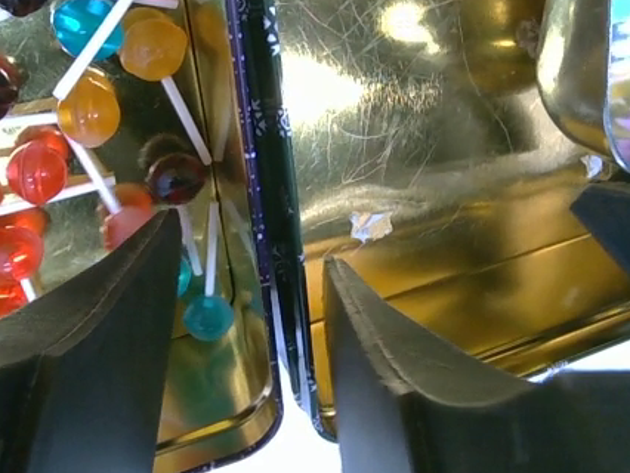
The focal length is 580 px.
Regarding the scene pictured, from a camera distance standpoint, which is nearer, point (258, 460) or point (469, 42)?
point (469, 42)

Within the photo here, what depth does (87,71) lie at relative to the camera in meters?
0.135

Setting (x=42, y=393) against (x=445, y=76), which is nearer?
(x=42, y=393)

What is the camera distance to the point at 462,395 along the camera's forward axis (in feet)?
0.215

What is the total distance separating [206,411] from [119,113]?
8.2 cm

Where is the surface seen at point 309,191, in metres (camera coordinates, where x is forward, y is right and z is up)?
(0.177, -0.002, 0.014)

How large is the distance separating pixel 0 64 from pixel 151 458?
9.5cm

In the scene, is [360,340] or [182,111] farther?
[182,111]

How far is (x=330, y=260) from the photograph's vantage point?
14.1cm

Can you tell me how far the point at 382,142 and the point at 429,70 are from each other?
0.083 feet

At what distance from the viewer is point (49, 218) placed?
150mm

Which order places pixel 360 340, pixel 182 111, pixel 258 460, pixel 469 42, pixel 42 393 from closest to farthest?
pixel 42 393, pixel 360 340, pixel 182 111, pixel 469 42, pixel 258 460

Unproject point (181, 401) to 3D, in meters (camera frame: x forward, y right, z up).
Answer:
(0.161, -0.037, -0.045)

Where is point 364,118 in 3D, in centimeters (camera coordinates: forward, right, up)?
(17.1, 1.4, 3.5)

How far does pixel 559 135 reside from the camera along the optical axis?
0.202 meters

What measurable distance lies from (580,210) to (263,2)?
0.439ft

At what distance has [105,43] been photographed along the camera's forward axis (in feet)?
0.410

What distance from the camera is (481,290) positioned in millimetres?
212

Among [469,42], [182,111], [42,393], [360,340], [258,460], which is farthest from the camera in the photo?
[258,460]

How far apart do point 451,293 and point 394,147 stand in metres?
0.062

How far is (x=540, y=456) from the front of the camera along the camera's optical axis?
0.042 meters

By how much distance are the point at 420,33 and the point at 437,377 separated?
0.118m

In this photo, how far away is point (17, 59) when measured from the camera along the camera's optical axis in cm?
12.9
